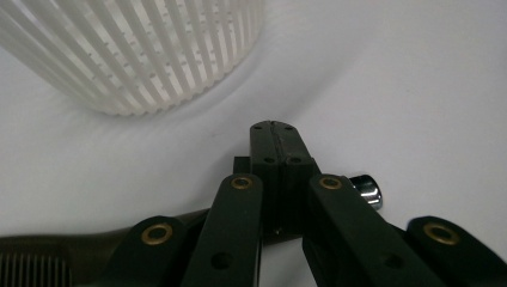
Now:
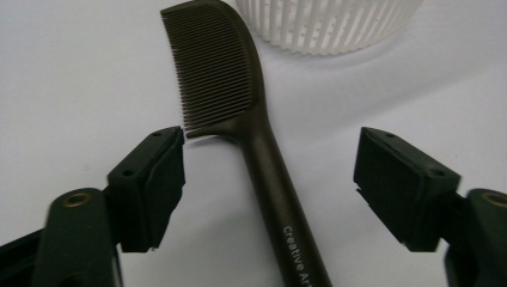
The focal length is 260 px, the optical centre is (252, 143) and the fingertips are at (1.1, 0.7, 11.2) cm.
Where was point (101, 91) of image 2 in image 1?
out of view
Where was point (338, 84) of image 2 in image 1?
[208, 131]
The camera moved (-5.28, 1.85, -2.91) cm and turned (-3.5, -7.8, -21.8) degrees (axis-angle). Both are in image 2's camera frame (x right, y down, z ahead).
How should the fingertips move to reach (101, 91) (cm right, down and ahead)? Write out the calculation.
Same point in image 1: out of view, so can't triangulate
Estimated depth ≈ 15.4 cm
Right of the camera ≈ -9.1 cm
Down from the camera ≈ -3.1 cm
From the fingertips = (right, down, depth) - fingertips = (-9.1, -3.1, 15.4) - (1.1, 0.7, 11.2) = (-10.2, -3.8, 4.2) cm
Would the fingertips close on that exact spot? no
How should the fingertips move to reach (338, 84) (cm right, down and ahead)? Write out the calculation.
Same point in image 1: (208, 131)
Lens distortion: small
With the camera's turn undone = (208, 131) rotated by (3.5, 7.8, 21.8) degrees = (253, 107)
Parallax in x = 253 - 338 = -85 px
Pixels from centre = 253 - 252 = 1 px
Depth = (focal length * move right - pixels from centre * move ahead) / parallax = (260 * (-5.28) - 1 * (-2.91)) / (-85) = (-1372.8 - (-2.91)) / (-85) = -1369.89 / (-85) = 16.1 cm
Right of the camera = (x - centre x) * depth / focal length = (338 - 252) * 16.1 / 260 = 5.3 cm
Down from the camera = (y - centre y) * depth / focal length = (84 - 143) * 16.1 / 260 = -3.7 cm
From the fingertips = (right, down, depth) - fingertips = (5.3, -3.7, 16.1) - (1.1, 0.7, 11.2) = (4.2, -4.4, 4.9) cm
Would the fingertips close on that exact spot? no
